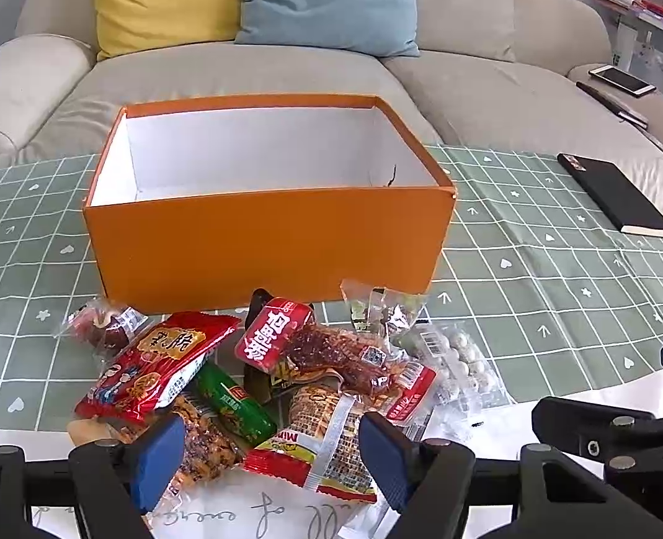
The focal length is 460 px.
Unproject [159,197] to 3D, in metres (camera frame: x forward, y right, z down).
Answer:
(0.522, -0.202, -0.089)

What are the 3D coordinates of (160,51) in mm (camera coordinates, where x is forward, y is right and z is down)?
(991, -398, -545)

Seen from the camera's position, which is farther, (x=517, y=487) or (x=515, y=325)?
(x=515, y=325)

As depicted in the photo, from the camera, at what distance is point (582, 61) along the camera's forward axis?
1351 millimetres

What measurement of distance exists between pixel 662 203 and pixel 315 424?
1.031 m

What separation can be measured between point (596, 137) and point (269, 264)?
85.3 cm

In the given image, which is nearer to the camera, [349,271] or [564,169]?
[349,271]

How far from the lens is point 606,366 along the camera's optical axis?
396 millimetres

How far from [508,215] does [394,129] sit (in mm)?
198

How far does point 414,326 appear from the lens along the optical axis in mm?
394

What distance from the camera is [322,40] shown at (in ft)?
3.346

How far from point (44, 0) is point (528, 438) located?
1.473m

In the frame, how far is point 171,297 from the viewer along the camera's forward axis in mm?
375

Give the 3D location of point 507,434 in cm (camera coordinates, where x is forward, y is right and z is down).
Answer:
(33.2, 14.2, 12.5)

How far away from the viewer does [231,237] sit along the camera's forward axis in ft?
1.141

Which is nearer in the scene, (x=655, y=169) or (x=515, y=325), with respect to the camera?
(x=515, y=325)

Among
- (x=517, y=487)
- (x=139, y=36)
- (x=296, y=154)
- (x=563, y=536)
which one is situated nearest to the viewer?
(x=563, y=536)

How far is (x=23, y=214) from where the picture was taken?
18.97 inches

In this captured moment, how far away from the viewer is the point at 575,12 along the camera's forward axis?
1.286m

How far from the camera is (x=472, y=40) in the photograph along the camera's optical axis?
1.150m

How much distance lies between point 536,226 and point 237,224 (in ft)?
1.324

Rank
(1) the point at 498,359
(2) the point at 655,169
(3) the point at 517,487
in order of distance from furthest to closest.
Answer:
(2) the point at 655,169, (1) the point at 498,359, (3) the point at 517,487

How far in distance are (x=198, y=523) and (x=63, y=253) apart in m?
0.324
